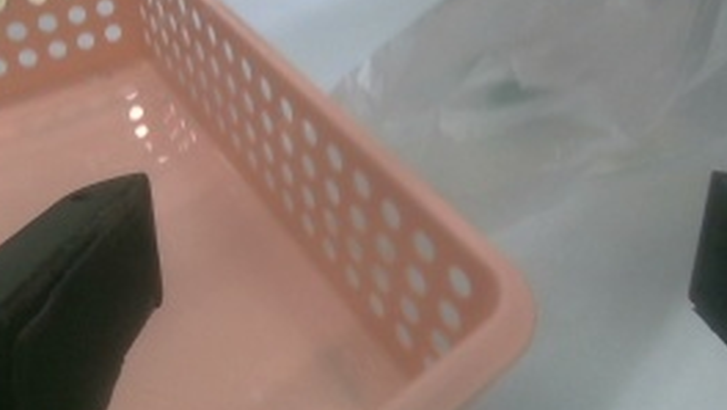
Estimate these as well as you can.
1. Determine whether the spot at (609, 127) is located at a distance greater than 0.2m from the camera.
Yep
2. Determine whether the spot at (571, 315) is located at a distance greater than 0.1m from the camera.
Yep
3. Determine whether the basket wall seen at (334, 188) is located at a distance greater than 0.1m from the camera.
Yep
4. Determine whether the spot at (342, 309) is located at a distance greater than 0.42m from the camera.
Nope
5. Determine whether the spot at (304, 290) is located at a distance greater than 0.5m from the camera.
Nope
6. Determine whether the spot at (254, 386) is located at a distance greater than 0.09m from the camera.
Yep
